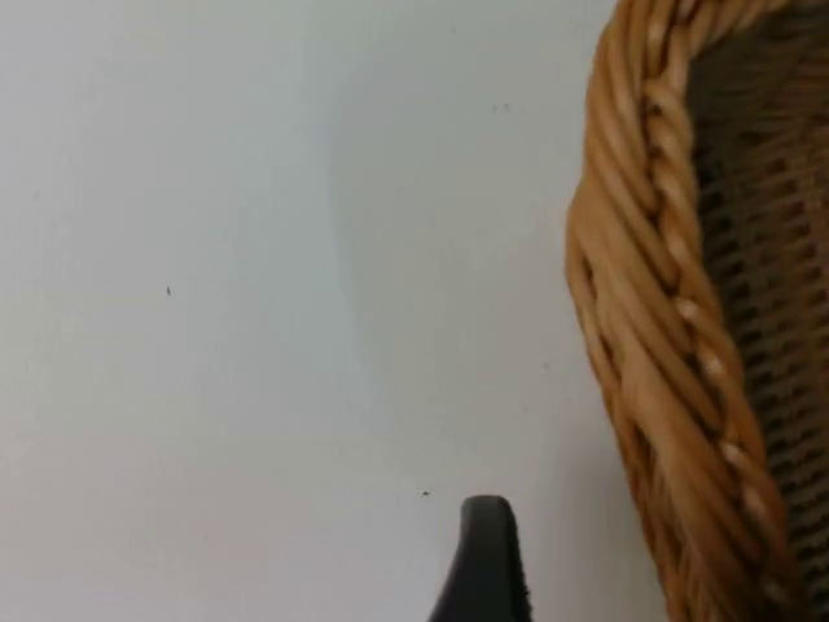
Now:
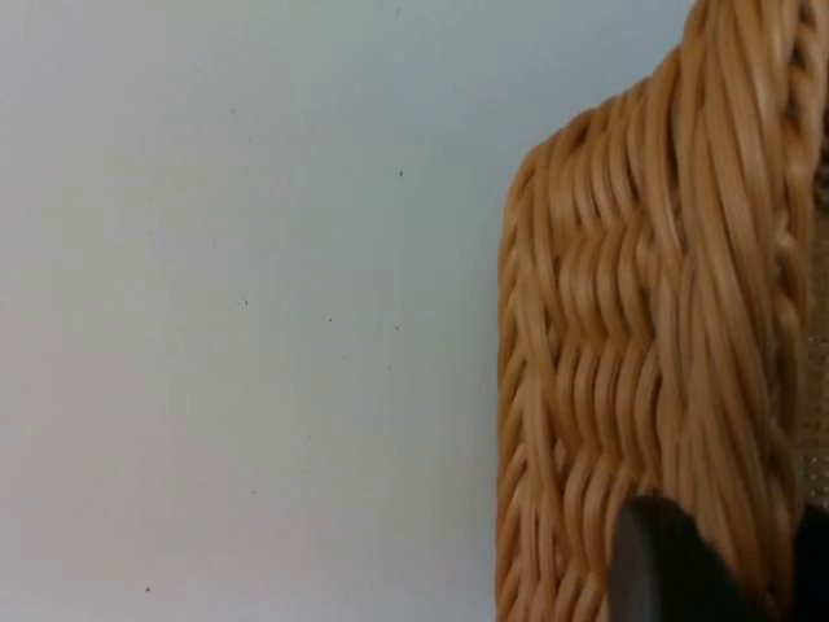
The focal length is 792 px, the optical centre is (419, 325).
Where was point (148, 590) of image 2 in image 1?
[421, 494]
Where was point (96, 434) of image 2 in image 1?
[329, 294]
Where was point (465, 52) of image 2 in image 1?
out of view
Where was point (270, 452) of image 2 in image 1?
[562, 307]
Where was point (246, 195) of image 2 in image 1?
out of view
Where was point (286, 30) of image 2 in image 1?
out of view
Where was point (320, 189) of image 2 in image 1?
out of view
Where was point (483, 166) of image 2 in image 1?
out of view
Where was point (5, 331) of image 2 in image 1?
[196, 165]
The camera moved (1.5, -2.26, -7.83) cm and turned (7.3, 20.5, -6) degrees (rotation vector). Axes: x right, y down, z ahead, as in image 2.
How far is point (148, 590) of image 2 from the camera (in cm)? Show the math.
Same point in image 1: (421, 494)
Lens distortion: small
Without the rotation = (421, 494) rotated by (-7.3, -20.5, 6) degrees = (93, 604)
Shift in x = 93 − 148 = -55 px
Pixels from centre = 93 − 419 = -326 px
Depth = (focal length × move right − pixels from centre × move ahead) / shift = (792 × 1.5 − (-326) × (-7.83)) / (-55) = (1188 − 2552.58) / (-55) = -1364.58 / (-55) = 24.8 cm
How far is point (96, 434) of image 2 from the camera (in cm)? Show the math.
Same point in image 1: (329, 294)
Lens distortion: small
Without the rotation = (329, 294) rotated by (-7.3, -20.5, 6) degrees = (14, 372)
Shift in x = 14 − 96 = -82 px
Pixels from centre = 14 − 419 = -405 px
Depth = (focal length × move right − pixels from centre × move ahead) / shift = (792 × 1.5 − (-405) × (-7.83)) / (-82) = (1188 − 3171.15) / (-82) = -1983.15 / (-82) = 24.2 cm
